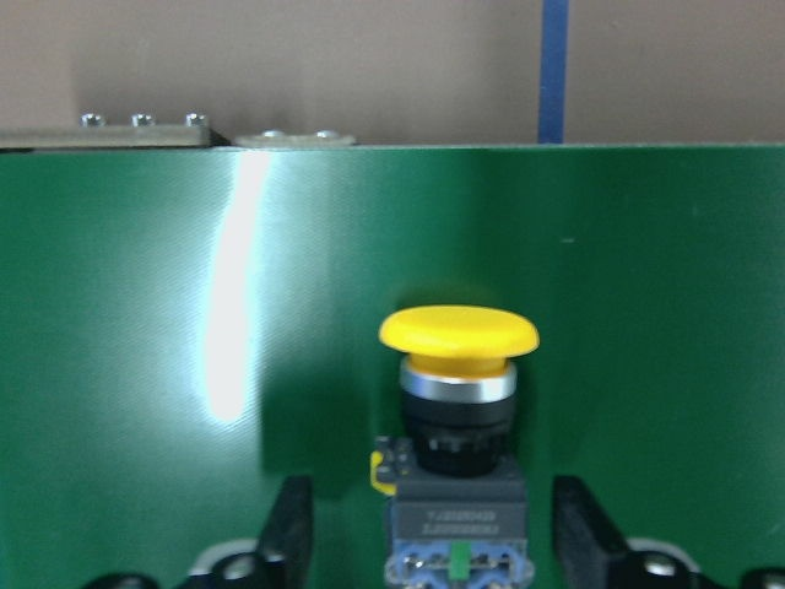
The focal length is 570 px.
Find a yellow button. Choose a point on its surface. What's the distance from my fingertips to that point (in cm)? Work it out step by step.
Where the fingertips would meet: pixel (439, 500), depth ≈ 16.0 cm
Yellow button: pixel (450, 340), depth ≈ 14.3 cm
Ahead = object depth - fingertip depth = 14.3 - 16.0 = -1.7 cm
Right of the fingertips ≈ 0.1 cm
Down from the fingertips ≈ -4.7 cm
Distance = √(ahead² + right² + down²) = √((-1.7)² + 0.1² + (-4.7)²) = 5.0 cm
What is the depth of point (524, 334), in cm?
14.8
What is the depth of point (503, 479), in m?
0.141
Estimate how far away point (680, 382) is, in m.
0.169
